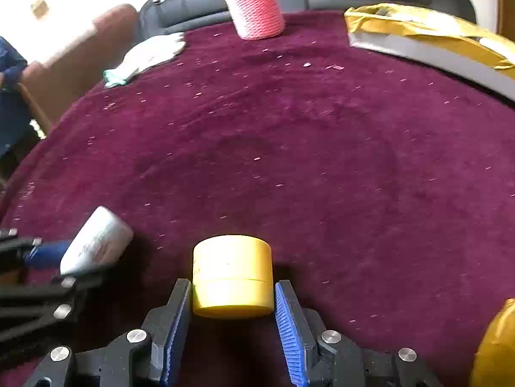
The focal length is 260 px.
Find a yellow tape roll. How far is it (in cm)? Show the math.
Pixel: (231, 266)
Edge pixels: (193, 276), (272, 276)
Size in the image = 272 - 193 = 79 px
Physical size ≈ 3.6 cm
Distance = focal length * physical size / size in the image = 260 * 3.6 / 79 = 11.8 cm
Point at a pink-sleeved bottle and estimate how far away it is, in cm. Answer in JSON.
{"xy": [252, 10], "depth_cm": 29.7}
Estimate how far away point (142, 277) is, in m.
0.173
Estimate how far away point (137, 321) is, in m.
0.156
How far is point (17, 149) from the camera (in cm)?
104.2
